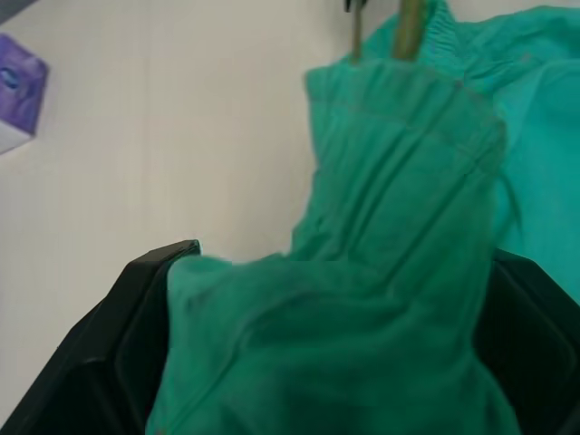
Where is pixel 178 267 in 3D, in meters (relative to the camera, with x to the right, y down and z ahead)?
(-0.024, 0.010, 0.077)

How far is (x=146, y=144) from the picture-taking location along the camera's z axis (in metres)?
0.333

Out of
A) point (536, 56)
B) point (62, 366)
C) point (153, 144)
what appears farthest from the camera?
point (153, 144)

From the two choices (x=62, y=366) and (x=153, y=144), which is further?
(x=153, y=144)

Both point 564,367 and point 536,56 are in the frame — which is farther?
point 536,56

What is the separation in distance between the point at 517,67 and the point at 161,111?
0.945 ft

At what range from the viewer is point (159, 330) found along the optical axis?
7.1 centimetres

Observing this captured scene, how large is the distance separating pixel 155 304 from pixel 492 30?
23.8cm

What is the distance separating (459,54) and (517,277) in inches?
7.07

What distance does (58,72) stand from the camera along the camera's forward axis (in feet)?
1.463

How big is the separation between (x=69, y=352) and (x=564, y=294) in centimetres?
8.9

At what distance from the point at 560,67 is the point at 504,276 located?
6.72 inches

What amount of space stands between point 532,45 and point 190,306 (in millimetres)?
235

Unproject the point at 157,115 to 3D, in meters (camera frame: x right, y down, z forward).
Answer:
(-0.128, -0.100, 0.342)

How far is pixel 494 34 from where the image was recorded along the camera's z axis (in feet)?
0.680

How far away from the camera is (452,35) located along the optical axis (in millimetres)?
212

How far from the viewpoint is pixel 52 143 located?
399 millimetres

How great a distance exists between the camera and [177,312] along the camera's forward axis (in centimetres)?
7.5

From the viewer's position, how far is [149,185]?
31.2 cm

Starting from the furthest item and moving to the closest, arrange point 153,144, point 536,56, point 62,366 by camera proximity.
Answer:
point 153,144, point 536,56, point 62,366

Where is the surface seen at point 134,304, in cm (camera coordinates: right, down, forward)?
(-2.8, 1.6, 6.5)

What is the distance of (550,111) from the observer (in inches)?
6.63
